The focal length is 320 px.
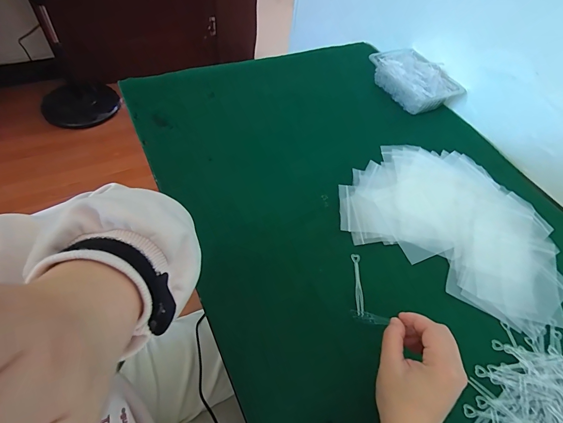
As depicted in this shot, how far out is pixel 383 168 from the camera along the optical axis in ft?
1.764

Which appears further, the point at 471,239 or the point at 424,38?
the point at 424,38

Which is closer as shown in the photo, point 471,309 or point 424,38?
point 471,309

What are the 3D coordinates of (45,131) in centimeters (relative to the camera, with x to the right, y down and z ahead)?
(-116.0, -39.1, 158.2)

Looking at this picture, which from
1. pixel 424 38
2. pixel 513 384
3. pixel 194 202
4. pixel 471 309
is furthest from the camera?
pixel 424 38

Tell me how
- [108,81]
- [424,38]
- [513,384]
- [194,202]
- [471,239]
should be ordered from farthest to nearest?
[108,81], [424,38], [194,202], [471,239], [513,384]

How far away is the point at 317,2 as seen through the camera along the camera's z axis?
111.8cm

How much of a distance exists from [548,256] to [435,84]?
0.380 meters

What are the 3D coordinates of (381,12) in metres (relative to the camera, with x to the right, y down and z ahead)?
(0.348, -0.694, 1.125)

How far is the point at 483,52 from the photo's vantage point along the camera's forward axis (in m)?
0.680

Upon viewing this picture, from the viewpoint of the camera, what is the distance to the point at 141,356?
0.505 meters

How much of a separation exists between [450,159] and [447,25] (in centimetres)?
81.5

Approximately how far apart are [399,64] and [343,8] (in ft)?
1.989

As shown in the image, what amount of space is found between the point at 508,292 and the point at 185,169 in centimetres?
63.1

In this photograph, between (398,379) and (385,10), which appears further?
(385,10)

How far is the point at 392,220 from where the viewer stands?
482 millimetres

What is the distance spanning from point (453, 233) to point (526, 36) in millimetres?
486

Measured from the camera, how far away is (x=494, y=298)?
1.419ft

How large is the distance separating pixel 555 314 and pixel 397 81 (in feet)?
1.560

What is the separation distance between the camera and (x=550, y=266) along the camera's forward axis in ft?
1.510

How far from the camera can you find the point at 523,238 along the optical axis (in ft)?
1.559

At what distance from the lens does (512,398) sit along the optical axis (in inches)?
14.21

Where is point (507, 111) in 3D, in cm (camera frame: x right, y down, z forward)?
(45.8, -20.2, 65.3)
